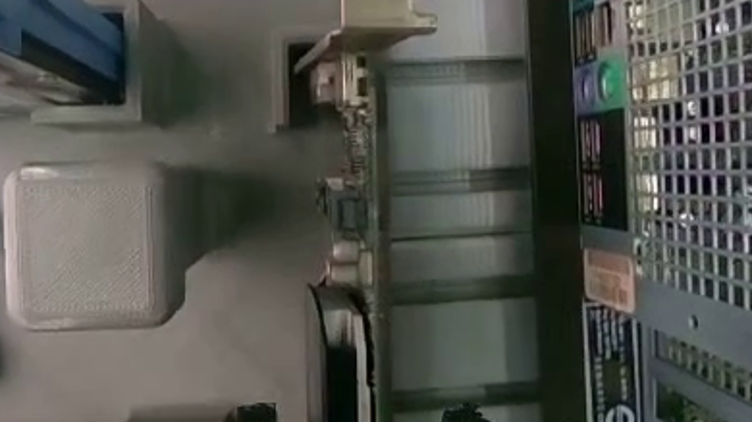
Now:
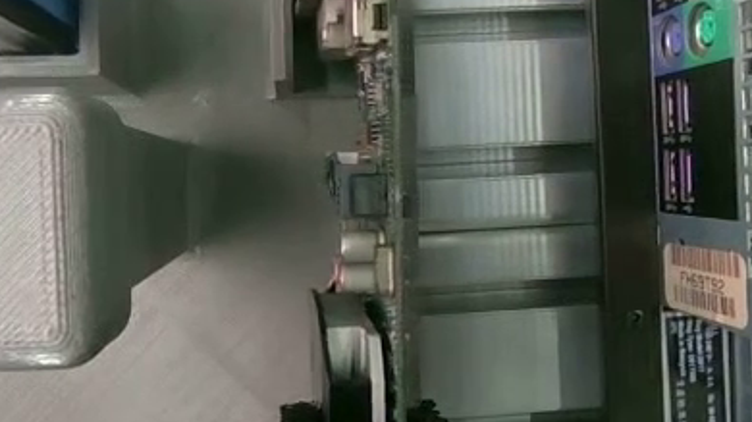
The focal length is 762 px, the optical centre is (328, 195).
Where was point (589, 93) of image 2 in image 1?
[529, 126]
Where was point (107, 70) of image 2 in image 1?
[146, 116]
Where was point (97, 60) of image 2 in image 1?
[139, 109]
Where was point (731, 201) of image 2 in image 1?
[624, 217]
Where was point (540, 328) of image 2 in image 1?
[489, 315]
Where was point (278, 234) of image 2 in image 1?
[278, 240]
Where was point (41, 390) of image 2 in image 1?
[88, 365]
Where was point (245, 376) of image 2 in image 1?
[252, 354]
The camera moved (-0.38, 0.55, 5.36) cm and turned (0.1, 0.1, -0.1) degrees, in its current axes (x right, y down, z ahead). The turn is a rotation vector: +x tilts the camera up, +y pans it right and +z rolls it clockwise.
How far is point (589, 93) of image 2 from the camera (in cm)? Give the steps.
Match in image 1: (529, 126)
Lens distortion: small
Without the rotation = (529, 126) rotated by (-0.1, -0.1, 0.1) degrees = (528, 128)
Parallax in x = 528 − 589 = -61 px
Pixels from centre = 528 − 328 = 200 px
Depth = (focal length × move right − pixels from centre × move ahead) ÷ parallax = (762 × (-0.38) − 200 × 5.36) ÷ (-61) = (-289.56 − 1072) ÷ (-61) = -1361.56 ÷ (-61) = 22.3 cm
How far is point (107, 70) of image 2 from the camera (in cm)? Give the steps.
Match in image 1: (146, 116)
Lens distortion: small
Without the rotation = (146, 116) rotated by (-0.1, -0.1, 0.1) degrees = (145, 117)
Parallax in y = 117 − 70 = 47 px
Pixels from centre = 117 − 195 = -78 px
Depth = (focal length × move down − pixels from centre × move ahead) ÷ parallax = (762 × 0.55 − (-78) × 5.36) ÷ 47 = (419.1 − (-418.08)) ÷ 47 = 837.18 ÷ 47 = 17.8 cm
